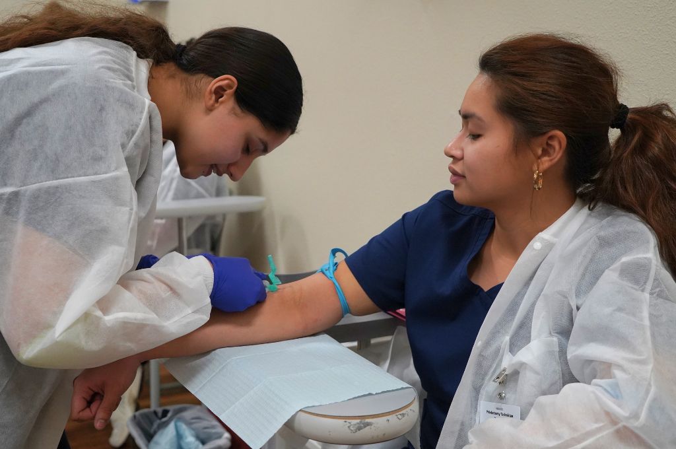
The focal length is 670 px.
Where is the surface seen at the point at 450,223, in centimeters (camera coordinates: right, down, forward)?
(23, 0, 137)

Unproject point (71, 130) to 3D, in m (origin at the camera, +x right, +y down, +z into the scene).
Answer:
(-0.39, -0.14, 0.98)

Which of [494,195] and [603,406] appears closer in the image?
[603,406]

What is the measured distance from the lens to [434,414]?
4.33 ft

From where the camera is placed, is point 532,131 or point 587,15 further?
point 587,15

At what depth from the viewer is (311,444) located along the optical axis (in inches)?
51.6

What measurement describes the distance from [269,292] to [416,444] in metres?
0.45

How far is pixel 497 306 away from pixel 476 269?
16 cm

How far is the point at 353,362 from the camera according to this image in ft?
3.63

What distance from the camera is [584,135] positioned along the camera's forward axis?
3.76 feet

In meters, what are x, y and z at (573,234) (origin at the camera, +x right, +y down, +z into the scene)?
(0.40, 0.02, 1.14)

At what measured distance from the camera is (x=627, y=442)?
0.90 m

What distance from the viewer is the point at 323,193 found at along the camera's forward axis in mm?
2660

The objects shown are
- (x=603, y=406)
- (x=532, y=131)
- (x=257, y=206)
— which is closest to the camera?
(x=603, y=406)

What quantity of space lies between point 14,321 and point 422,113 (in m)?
1.36

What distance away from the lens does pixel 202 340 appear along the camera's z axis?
120cm

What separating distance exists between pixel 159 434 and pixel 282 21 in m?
1.72

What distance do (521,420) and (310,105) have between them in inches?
75.2

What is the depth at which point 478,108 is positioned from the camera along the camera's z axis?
1.20 meters

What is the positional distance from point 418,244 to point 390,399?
0.48 metres

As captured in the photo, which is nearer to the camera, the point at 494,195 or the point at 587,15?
the point at 494,195

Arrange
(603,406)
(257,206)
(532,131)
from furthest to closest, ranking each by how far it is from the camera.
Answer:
(257,206) > (532,131) > (603,406)

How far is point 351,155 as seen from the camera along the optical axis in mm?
2436
